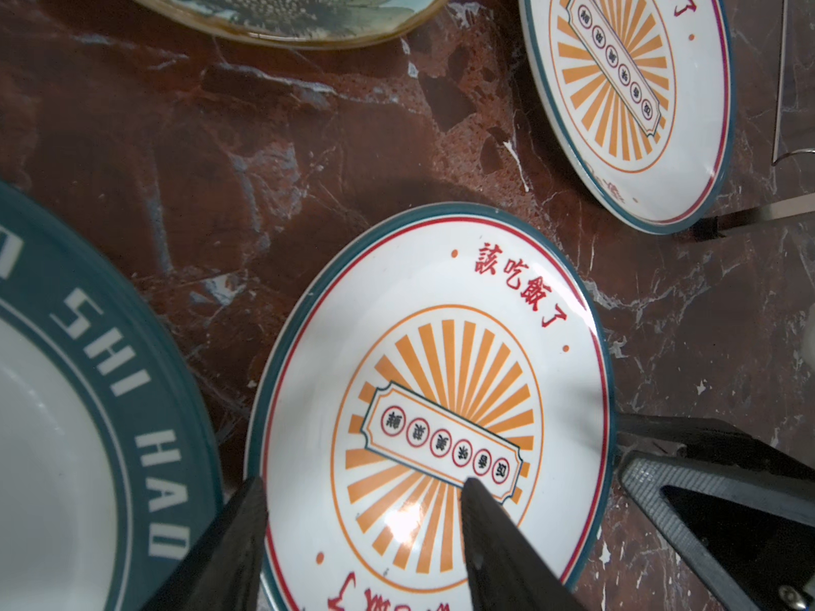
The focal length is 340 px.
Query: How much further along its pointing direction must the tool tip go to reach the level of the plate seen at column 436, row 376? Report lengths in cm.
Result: 5.7
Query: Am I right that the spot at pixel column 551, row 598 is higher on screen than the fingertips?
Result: no
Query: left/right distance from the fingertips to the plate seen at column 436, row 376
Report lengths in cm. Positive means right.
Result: 3.1
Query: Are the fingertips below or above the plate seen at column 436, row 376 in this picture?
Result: below
